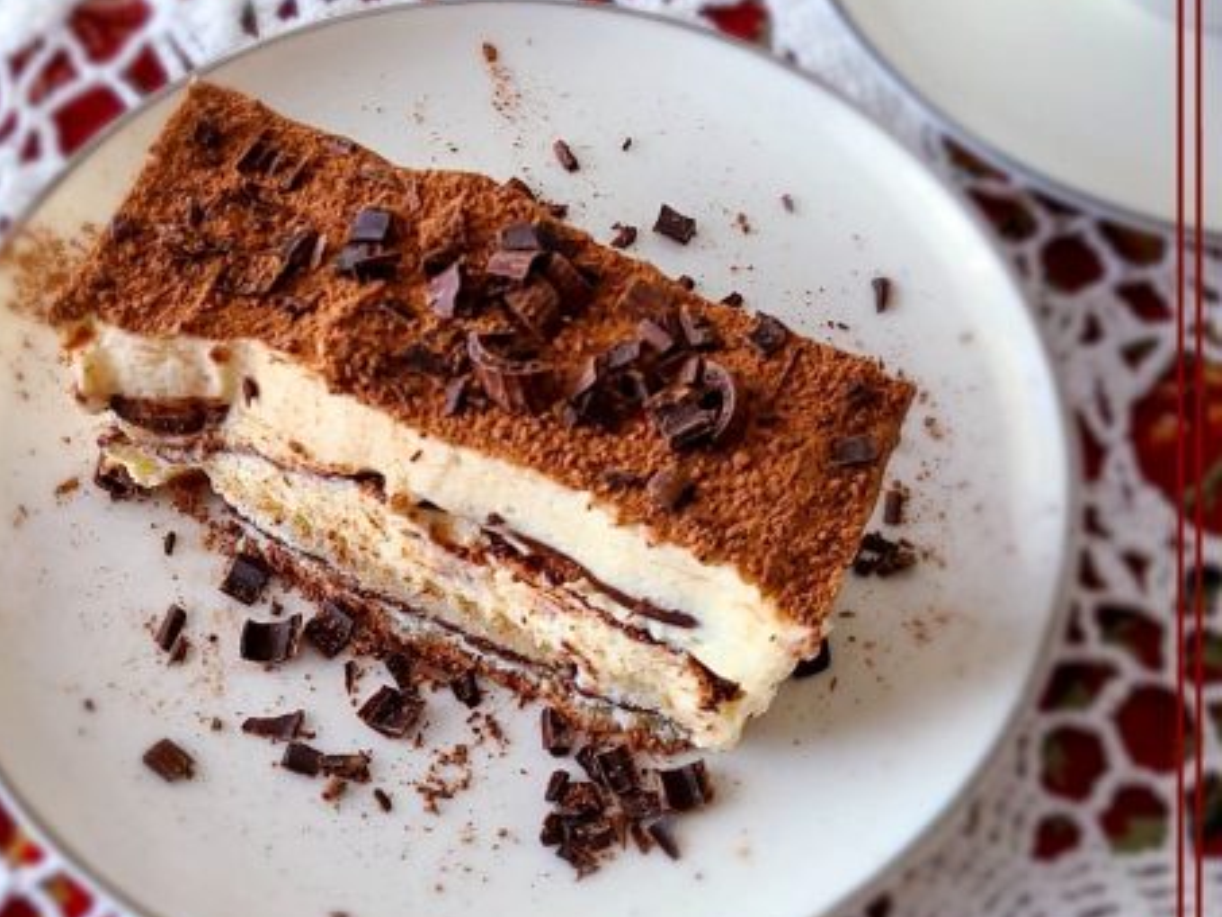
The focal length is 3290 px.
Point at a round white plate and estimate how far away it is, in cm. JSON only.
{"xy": [484, 850], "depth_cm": 51.9}
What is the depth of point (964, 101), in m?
0.709
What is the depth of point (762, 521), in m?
0.529
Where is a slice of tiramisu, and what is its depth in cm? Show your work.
Position in the image: (476, 416)
Edges: (103, 238), (832, 594)
Span in pixels = √((832 - 103)² + (594 - 238)²) = 811 px
True span ≈ 12.7 cm
Distance = focal length × true span / span in pixels = 3290 × 12.7 / 811 = 51.5 cm
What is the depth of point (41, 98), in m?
0.731
